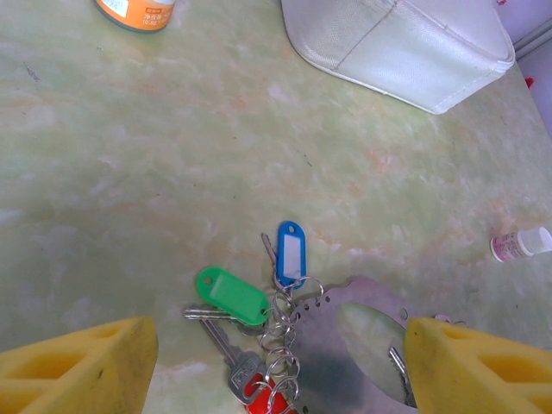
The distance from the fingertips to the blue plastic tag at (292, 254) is 5 in.
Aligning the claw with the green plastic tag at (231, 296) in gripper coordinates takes 1 in left and 3 in down.
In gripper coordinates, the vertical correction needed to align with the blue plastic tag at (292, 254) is 3 in down.
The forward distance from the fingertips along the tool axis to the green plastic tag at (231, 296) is 3 in.
